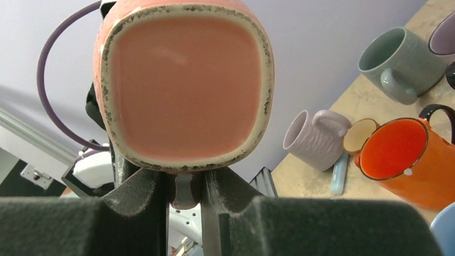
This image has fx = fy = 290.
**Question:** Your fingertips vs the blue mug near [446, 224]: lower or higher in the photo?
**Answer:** higher

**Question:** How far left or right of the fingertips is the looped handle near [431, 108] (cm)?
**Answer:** right: 29.3

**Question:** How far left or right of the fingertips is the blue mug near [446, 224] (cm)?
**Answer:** right: 23.2

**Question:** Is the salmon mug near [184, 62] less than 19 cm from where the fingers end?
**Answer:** yes

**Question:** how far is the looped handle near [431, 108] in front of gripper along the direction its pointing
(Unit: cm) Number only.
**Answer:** 13.8

